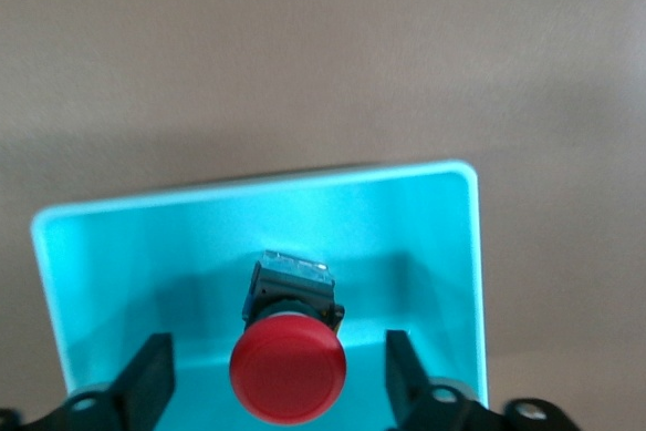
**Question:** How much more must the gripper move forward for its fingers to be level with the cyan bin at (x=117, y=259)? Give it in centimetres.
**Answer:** The forward distance from the fingertips along the gripper's pointing direction to the cyan bin at (x=117, y=259) is 1.5 centimetres.

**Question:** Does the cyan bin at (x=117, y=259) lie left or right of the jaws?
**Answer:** To center on the cyan bin at (x=117, y=259), the arm must translate left.

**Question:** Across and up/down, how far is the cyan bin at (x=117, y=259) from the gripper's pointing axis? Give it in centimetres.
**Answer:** The alignment correction needed for the cyan bin at (x=117, y=259) in the gripper frame is 6.8 centimetres to the left and 3.0 centimetres up.

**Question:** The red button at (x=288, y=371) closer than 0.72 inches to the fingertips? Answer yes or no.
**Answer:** no

